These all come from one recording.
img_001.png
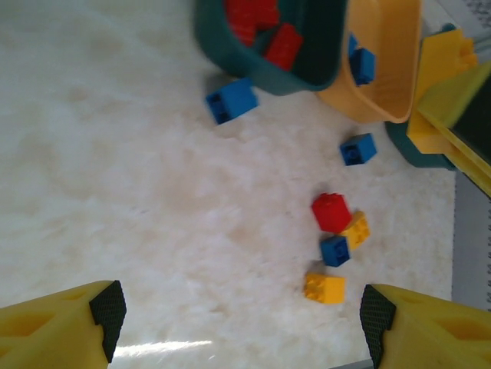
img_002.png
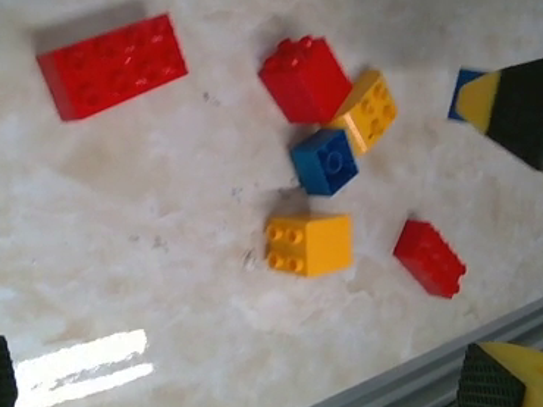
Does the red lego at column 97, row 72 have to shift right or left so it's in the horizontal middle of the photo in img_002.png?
right
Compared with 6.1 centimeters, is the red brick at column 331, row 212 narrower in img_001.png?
Yes
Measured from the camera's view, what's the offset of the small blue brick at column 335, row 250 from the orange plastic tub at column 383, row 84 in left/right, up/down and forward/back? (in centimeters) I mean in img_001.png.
10.2 left; 24.0 down; 8.0 back
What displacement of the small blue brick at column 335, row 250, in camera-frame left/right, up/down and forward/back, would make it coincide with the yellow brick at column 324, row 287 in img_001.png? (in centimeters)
2.2 left; 4.0 down; 2.6 back
